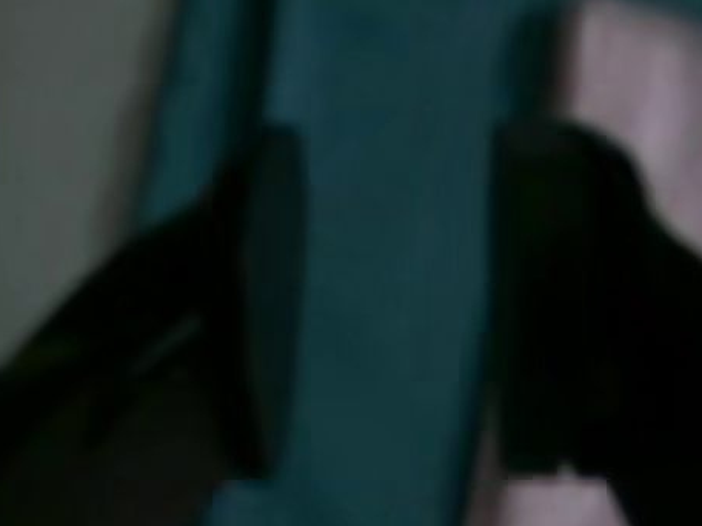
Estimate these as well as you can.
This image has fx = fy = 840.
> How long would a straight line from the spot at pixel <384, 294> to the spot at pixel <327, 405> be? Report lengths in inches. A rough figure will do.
About 1 inch
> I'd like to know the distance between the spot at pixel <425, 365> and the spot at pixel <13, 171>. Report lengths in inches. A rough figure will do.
About 4 inches
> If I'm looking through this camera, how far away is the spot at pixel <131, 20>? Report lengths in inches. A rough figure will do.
About 7 inches
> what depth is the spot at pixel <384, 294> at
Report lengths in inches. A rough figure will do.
About 8 inches
